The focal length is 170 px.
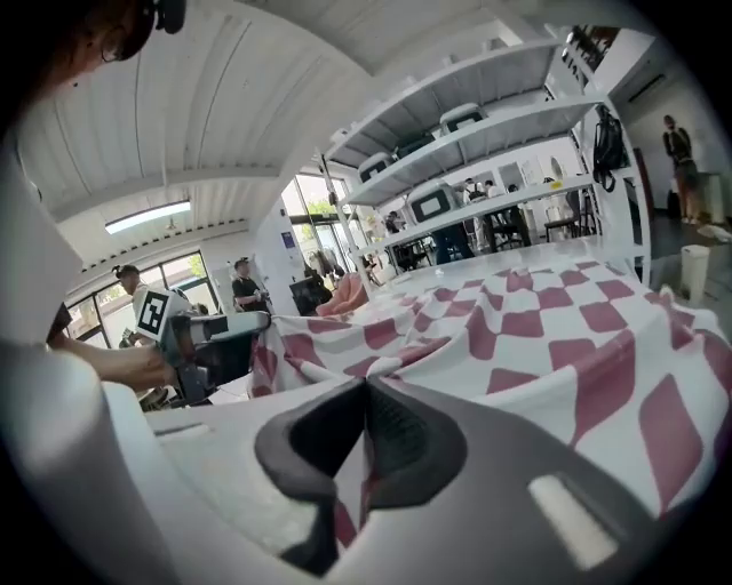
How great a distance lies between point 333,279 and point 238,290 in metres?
2.907

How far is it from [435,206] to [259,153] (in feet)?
8.060

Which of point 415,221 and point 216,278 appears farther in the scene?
point 216,278

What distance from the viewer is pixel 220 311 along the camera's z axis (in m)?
3.294

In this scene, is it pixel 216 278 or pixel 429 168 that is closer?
pixel 429 168

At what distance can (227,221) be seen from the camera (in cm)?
312.7

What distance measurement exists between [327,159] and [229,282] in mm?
3677

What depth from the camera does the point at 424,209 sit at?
100.5 cm

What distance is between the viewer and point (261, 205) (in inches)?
116.47

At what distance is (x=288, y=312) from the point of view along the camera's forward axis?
423.8 cm

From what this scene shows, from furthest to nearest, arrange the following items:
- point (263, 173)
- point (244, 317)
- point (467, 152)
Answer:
point (263, 173) > point (467, 152) > point (244, 317)

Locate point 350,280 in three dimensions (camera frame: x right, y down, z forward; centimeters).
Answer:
(-25.6, -18.5, 237.5)

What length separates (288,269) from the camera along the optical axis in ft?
14.246

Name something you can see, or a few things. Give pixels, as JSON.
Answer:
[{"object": "tablecloth", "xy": [549, 331]}]

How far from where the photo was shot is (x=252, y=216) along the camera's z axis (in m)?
3.396

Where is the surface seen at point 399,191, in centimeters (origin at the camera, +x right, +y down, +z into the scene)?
(27.5, -92.1, 140.3)

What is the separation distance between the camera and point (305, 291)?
4483mm

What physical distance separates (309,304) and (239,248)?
2.264 m
